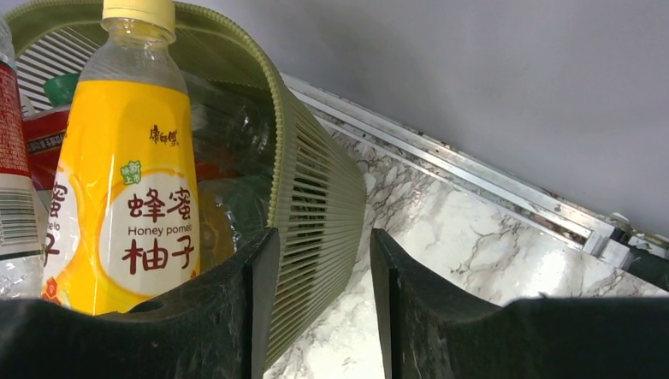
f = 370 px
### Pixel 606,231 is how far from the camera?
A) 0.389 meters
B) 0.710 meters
A

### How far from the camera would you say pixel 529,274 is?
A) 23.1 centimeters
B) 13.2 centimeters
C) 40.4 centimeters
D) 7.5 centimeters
C

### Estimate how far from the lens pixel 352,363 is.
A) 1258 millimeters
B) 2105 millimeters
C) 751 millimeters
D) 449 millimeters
D

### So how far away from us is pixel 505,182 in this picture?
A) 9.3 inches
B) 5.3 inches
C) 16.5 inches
C

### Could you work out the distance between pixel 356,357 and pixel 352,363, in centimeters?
0.9 centimeters.

